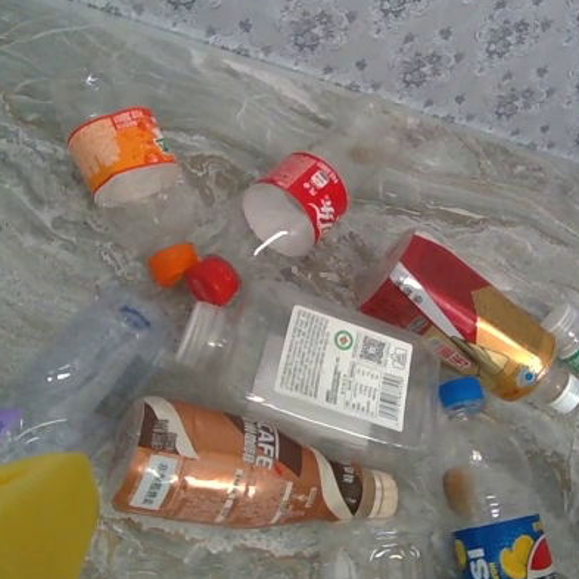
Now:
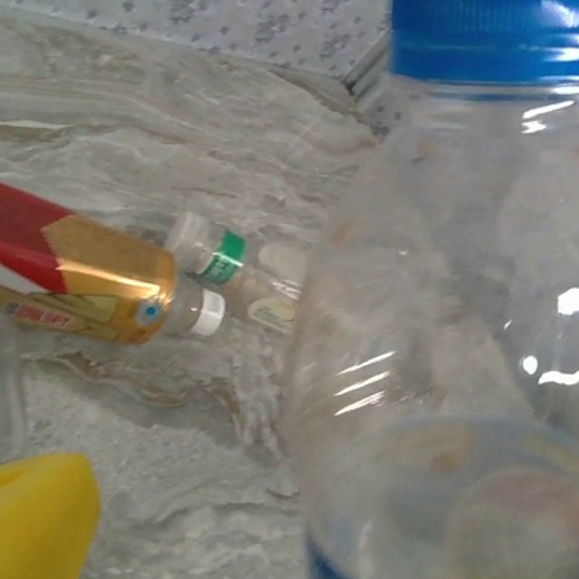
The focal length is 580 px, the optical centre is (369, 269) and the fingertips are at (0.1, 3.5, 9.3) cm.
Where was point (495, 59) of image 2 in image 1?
out of view
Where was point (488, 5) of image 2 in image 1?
out of view
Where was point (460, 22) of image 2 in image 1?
out of view
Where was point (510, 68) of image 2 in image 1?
out of view
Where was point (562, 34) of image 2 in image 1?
out of view
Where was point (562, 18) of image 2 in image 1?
out of view
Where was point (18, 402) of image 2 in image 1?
[430, 413]
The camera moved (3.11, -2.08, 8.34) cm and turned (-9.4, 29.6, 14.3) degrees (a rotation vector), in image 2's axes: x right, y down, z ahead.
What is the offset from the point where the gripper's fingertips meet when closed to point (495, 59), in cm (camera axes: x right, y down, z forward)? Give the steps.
Match in image 1: out of view, so can't triangulate
Depth by eye ≈ 9.7 cm
Right of the camera = (x - centre x) × depth / focal length = (495 - 369) × 9.7 / 580 = 2.1 cm
Down from the camera = (y - centre y) × depth / focal length = (59 - 269) × 9.7 / 580 = -3.5 cm
Offset = (right, down, depth) - fingertips = (2.1, -3.5, 9.7) - (0.1, 3.5, 9.3) = (2.0, -7.0, 0.4) cm
Between the fingers? no
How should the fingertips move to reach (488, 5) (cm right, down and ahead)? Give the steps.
Match in image 1: out of view, so can't triangulate
Depth by eye ≈ 9.4 cm
Right of the camera = (x - centre x) × depth / focal length = (488 - 369) × 9.4 / 580 = 1.9 cm
Down from the camera = (y - centre y) × depth / focal length = (5 - 269) × 9.4 / 580 = -4.3 cm
Offset = (right, down, depth) - fingertips = (1.9, -4.3, 9.4) - (0.1, 3.5, 9.3) = (1.8, -7.8, 0.1) cm
Between the fingers? no
